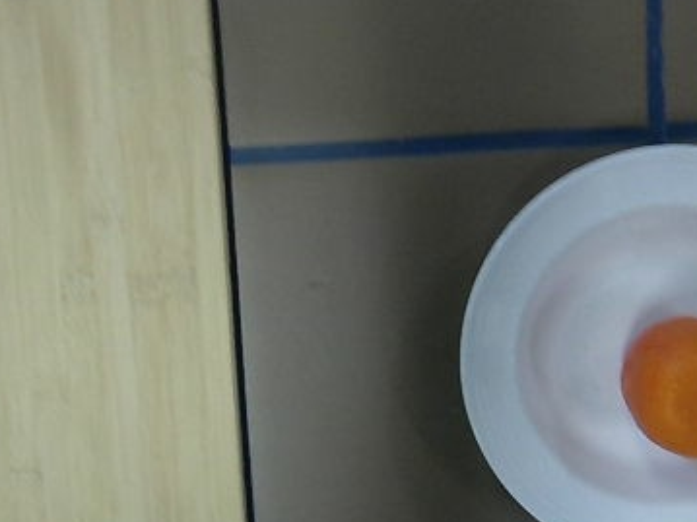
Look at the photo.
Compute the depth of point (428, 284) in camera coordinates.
About 0.511 m.
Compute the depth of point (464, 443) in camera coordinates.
About 0.522 m.
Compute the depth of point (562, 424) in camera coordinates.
About 0.504 m.
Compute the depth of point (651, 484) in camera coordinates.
About 0.505 m.
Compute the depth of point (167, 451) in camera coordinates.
About 0.513 m.
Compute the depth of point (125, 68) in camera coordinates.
About 0.489 m.
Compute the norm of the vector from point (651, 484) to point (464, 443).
It's about 0.105 m.
